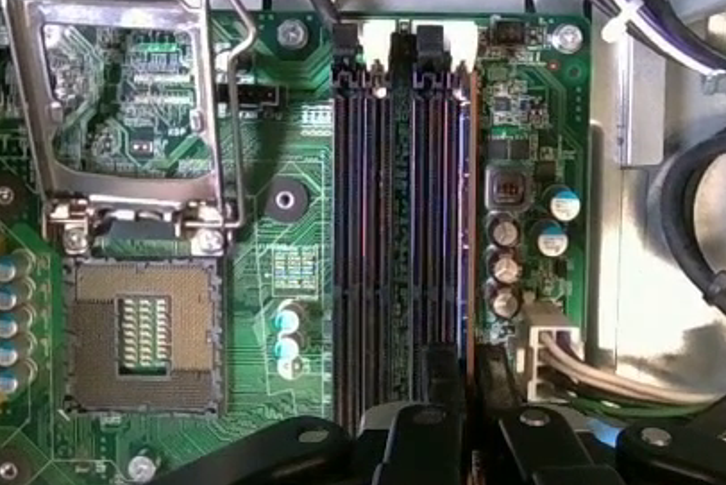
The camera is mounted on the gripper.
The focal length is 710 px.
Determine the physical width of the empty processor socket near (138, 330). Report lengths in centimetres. ~4 cm
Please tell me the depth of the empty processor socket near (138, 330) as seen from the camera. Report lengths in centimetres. ~19 cm
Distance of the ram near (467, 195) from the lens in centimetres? ~17 cm
